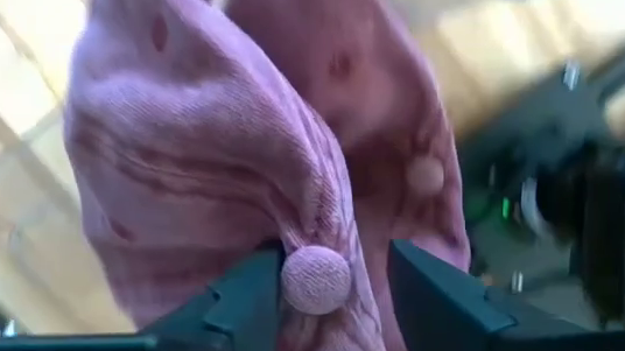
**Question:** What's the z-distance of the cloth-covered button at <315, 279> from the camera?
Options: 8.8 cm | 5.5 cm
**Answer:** 8.8 cm

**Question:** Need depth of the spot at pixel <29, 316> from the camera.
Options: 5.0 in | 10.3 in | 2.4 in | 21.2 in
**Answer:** 10.3 in

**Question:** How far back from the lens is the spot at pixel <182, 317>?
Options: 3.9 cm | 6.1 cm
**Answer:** 6.1 cm

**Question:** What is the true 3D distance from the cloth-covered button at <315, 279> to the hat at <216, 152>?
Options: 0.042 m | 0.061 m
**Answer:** 0.042 m

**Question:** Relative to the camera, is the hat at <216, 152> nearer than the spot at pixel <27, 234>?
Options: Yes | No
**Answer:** Yes

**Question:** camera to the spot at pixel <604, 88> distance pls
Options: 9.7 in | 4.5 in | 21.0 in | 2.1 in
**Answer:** 9.7 in

